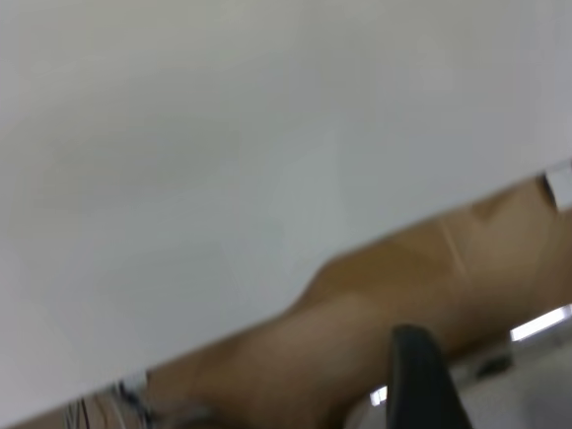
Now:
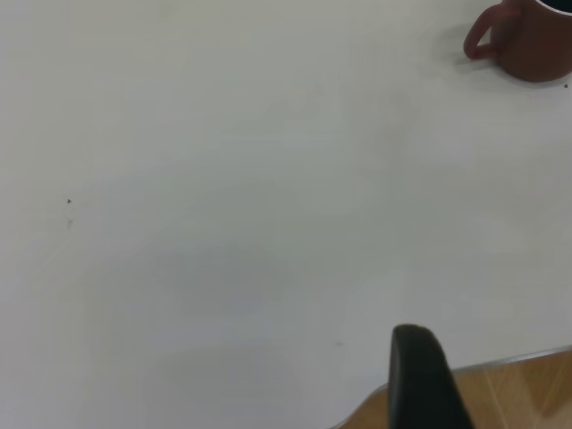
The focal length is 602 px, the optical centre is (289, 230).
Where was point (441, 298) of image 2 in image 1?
[374, 162]
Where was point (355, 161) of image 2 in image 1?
[262, 17]
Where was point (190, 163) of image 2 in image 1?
[70, 47]
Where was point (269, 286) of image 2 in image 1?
[191, 180]
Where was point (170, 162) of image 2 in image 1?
[45, 50]
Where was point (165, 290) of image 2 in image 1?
[75, 204]
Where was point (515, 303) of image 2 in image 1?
[450, 154]
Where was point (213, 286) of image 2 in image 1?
[129, 190]
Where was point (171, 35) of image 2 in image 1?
out of view
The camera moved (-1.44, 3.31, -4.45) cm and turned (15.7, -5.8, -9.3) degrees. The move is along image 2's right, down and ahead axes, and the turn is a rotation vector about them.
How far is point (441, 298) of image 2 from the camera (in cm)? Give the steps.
Same point in image 1: (374, 162)
Lens distortion: small
With the camera's turn undone = (374, 162) rotated by (-15.7, 5.8, 9.3) degrees = (435, 348)
Parallax in y = 348 − 298 = 50 px
Pixels from centre = 348 − 230 = 118 px
Depth = (focal length × move down − pixels from centre × move ahead) / parallax = (602 × 3.31 − 118 × (-4.45)) / 50 = (1992.62 − (-525.1)) / 50 = 2517.72 / 50 = 50.4 cm
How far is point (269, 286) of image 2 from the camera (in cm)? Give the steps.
Same point in image 1: (191, 180)
Lens distortion: small
With the camera's turn undone = (191, 180) rotated by (-15.7, 5.8, 9.3) degrees = (248, 335)
Parallax in y = 335 − 286 = 49 px
Pixels from centre = 335 − 230 = 105 px
Depth = (focal length × move down − pixels from centre × move ahead) / parallax = (602 × 3.31 − 105 × (-4.45)) / 49 = (1992.62 − (-467.25)) / 49 = 2459.87 / 49 = 50.2 cm
